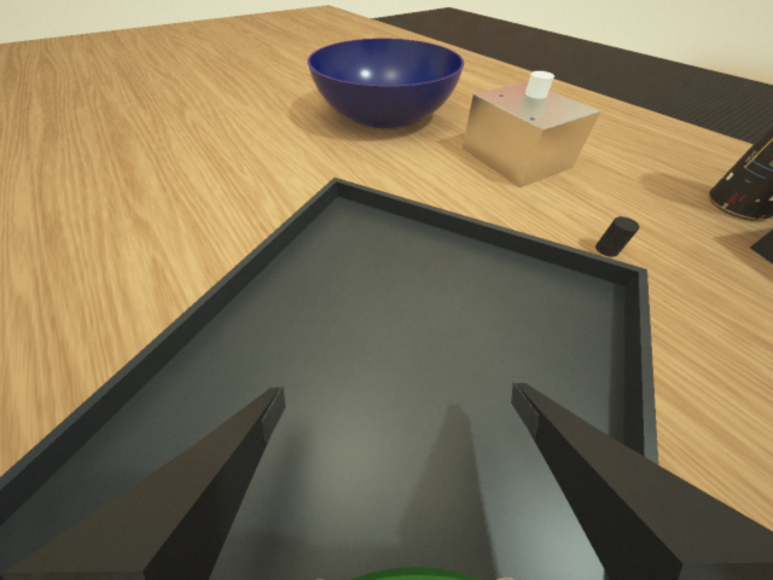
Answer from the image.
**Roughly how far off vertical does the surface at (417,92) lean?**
10°

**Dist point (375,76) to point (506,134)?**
0.260 m

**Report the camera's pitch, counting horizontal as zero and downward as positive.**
51°

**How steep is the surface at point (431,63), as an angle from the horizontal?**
68°

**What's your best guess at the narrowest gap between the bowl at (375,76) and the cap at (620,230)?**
0.229 m

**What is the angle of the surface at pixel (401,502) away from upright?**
90°

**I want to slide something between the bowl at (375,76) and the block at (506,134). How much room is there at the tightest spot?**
0.038 m

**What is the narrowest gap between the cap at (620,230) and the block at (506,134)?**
0.095 m

